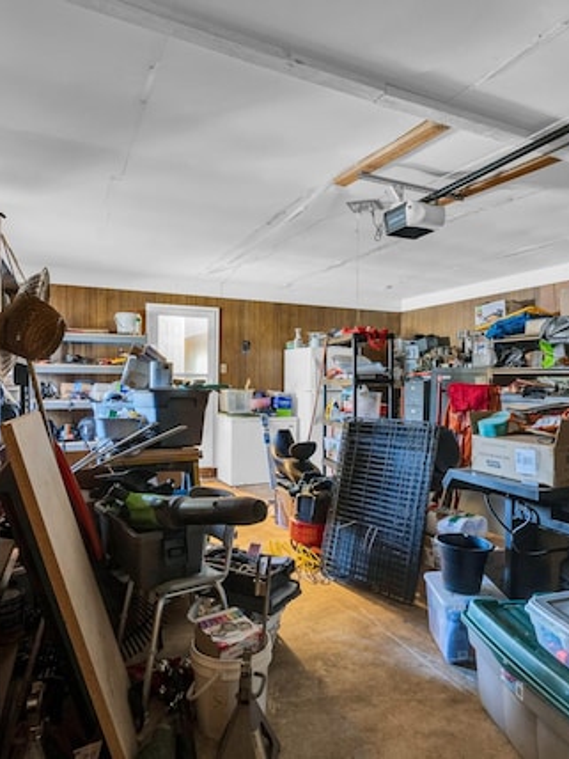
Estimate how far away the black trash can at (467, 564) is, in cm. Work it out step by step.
Edge pixels: (463, 533), (463, 595)
Real size ≈ 26.7 cm
Size in pixels = 595 - 533 = 62 px
Focal length ≈ 490 px
Distance from the camera = focal length * real size / size in pixels = 490 * 26.7 / 62 = 211.0 cm
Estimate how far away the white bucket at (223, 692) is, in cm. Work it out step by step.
Edge pixels: (268, 636), (204, 738)
Real size ≈ 36.7 cm
Size in pixels = sqrt((268 - 204)^2 + (738 - 636)^2) = 120 px
Distance from the camera = focal length * real size / size in pixels = 490 * 36.7 / 120 = 149.9 cm
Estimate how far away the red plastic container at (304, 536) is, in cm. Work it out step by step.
Edge pixels: (288, 531), (324, 531)
Real size ≈ 24.0 cm
Size in pixels = 324 - 288 = 36 px
Distance from the camera = focal length * real size / size in pixels = 490 * 24.0 / 36 = 326.7 cm
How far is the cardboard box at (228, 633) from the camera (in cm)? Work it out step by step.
Edge pixels: (193, 633), (263, 633)
Real size ≈ 22.0 cm
Size in pixels = 263 - 193 = 70 px
Distance from the camera = focal length * real size / size in pixels = 490 * 22.0 / 70 = 154.0 cm
